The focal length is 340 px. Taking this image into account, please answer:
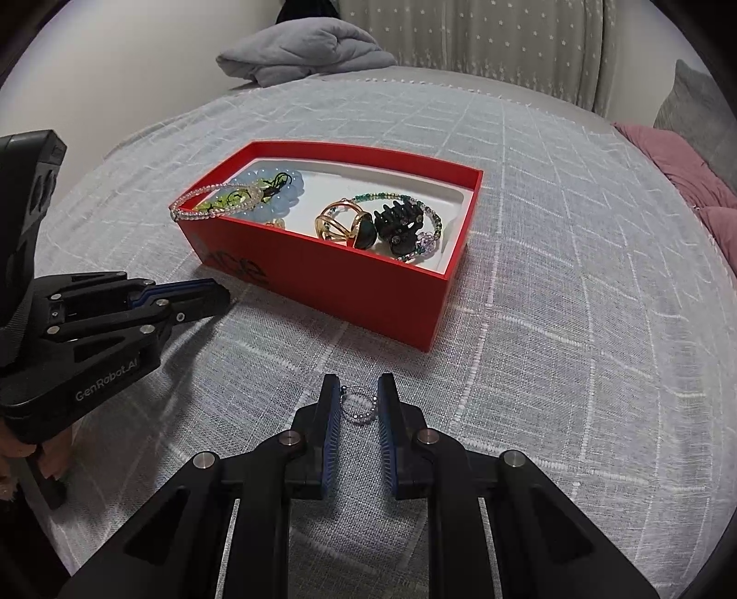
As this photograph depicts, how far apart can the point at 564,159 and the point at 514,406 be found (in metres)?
0.446

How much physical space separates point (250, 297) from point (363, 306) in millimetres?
82

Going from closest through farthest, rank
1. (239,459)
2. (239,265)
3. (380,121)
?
(239,459) < (239,265) < (380,121)

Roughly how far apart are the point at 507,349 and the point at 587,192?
29.0 centimetres

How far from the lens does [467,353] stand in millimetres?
152

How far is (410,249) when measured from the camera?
5.45 inches

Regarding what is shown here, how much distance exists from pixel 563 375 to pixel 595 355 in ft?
0.108

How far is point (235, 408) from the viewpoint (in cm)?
13.9

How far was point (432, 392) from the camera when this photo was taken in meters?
0.140

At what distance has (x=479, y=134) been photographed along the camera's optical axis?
38.4cm

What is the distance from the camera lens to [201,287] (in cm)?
15.1

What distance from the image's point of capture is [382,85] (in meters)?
0.662

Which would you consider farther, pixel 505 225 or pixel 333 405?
pixel 505 225

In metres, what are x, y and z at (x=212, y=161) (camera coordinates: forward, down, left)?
(0.362, -0.226, 0.226)

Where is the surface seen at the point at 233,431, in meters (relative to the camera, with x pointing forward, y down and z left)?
(0.132, 0.060, 0.065)

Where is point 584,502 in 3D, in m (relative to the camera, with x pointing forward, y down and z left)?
(0.094, 0.095, -0.110)

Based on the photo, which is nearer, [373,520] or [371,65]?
[373,520]

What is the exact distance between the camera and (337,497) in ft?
0.370

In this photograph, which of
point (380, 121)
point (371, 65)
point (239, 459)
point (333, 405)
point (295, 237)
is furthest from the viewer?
point (371, 65)

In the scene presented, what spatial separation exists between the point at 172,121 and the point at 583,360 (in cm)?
114.7

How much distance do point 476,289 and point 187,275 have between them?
0.688ft

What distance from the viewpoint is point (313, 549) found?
0.098 metres

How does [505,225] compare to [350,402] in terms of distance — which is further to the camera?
[505,225]
